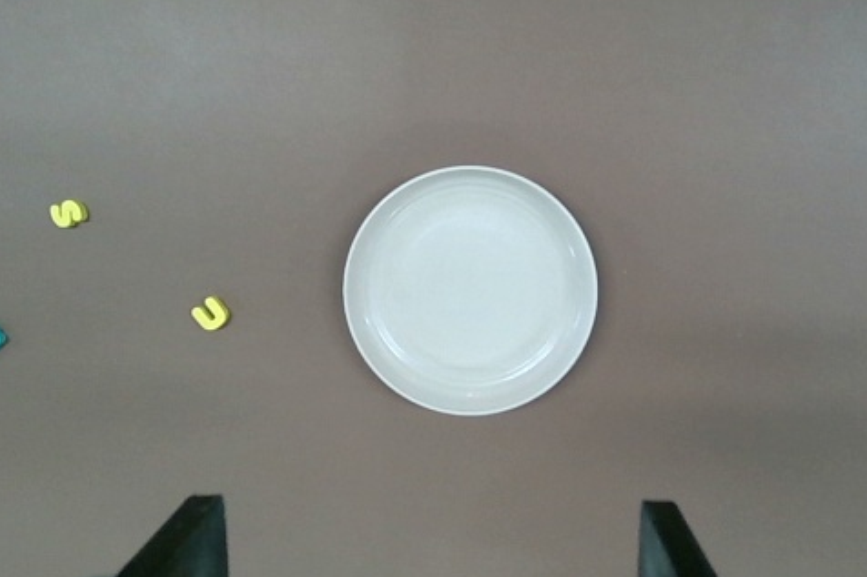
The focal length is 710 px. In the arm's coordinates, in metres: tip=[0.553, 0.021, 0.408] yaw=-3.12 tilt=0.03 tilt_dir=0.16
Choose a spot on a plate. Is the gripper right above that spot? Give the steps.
Plate: pixel (470, 279)
Spot straight below the gripper: (482, 272)
Error right in the image ≈ -0.009 m
Error up in the image ≈ -0.006 m
Image right, in the arm's axes = (cos(yaw), sin(yaw)) = (cos(-3.12), sin(-3.12)) = (-1.000, -0.022)
Image up, in the arm's axes = (-sin(yaw), cos(yaw)) = (0.022, -1.000)
Move = error right × image right + error up × image up = -0.009 × (-1.000, -0.022) + (-0.006) × (0.022, -1.000) = (0.009, 0.006) m
Goal = tip + move = (0.553, 0.021) + (0.009, 0.006) = (0.562, 0.027) m
Length of the move = √(0.009² + 0.006²) = 0.011 m
Lined up (within 0.02 m)? 0.011 < 0.02, so yes
